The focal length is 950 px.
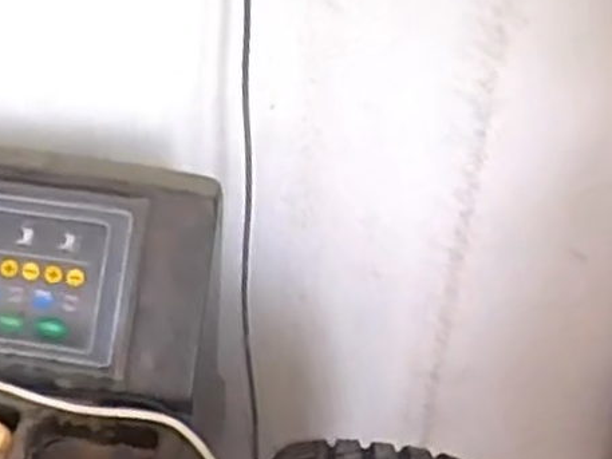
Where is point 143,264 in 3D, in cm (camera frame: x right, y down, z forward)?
(-15.9, 3.4, 91.8)

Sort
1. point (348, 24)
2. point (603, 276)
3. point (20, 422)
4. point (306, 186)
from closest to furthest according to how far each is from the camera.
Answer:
point (20, 422)
point (348, 24)
point (306, 186)
point (603, 276)

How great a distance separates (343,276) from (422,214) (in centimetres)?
12.7

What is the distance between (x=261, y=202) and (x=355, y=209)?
0.355 ft

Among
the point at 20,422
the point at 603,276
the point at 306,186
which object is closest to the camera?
the point at 20,422

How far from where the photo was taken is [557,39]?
1.040 meters

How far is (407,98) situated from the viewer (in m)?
1.025

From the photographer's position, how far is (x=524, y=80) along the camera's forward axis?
41.64 inches

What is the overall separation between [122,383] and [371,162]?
1.226ft

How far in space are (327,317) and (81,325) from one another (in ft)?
1.284

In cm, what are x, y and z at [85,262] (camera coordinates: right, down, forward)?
(-21.8, 3.3, 92.0)

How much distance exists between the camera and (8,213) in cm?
92.4

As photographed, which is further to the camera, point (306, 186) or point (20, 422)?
point (306, 186)

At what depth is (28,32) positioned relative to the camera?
102.3 cm

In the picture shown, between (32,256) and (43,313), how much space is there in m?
0.058

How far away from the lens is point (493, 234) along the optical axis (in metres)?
1.200

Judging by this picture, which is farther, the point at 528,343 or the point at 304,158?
the point at 528,343

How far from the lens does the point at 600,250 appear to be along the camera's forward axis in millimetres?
1190

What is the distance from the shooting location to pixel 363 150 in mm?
1059

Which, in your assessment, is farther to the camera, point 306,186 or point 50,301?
point 306,186

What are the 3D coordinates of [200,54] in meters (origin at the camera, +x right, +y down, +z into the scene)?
(-0.113, -0.186, 1.011)

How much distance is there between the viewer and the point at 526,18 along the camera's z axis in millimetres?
973

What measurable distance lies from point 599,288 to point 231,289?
1.547 ft
